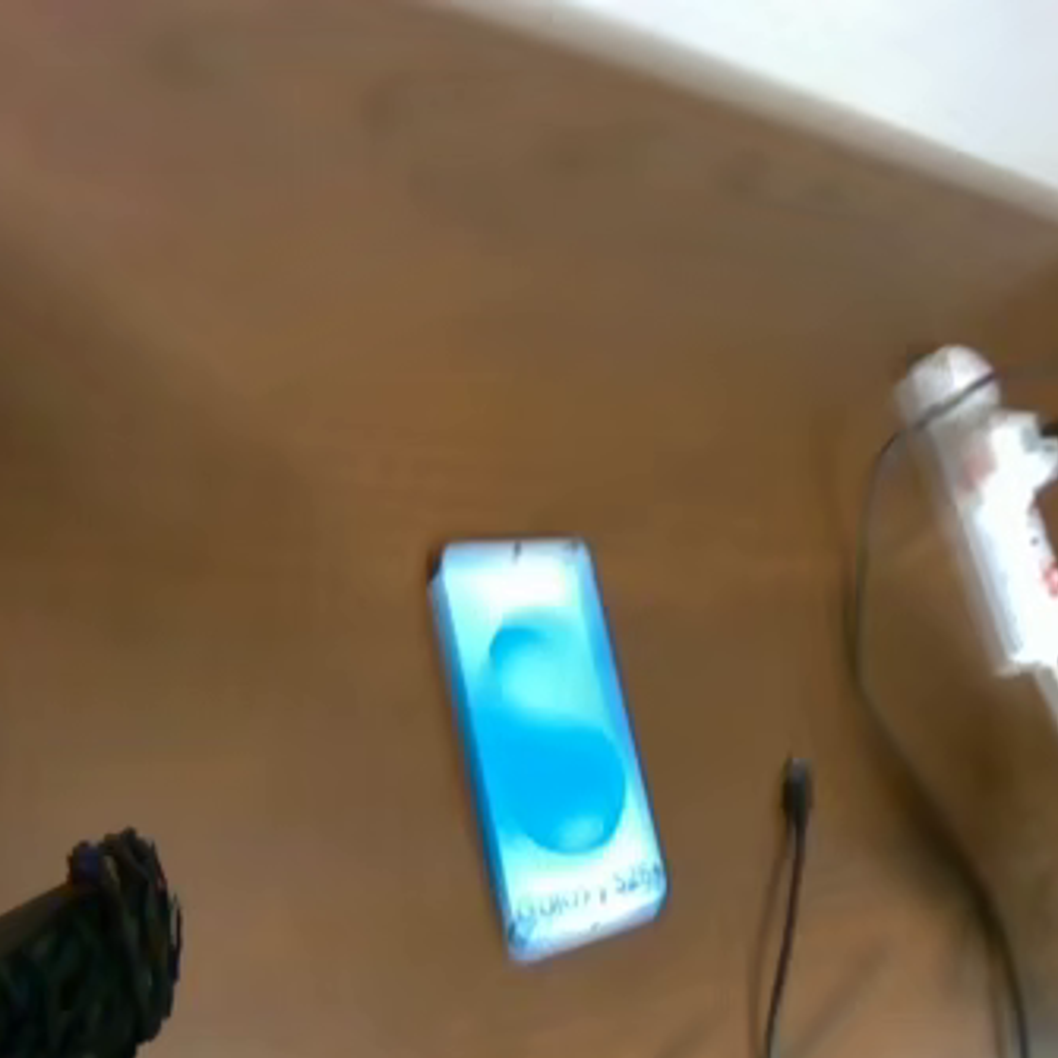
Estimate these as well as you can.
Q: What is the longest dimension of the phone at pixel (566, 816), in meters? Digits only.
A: 0.166
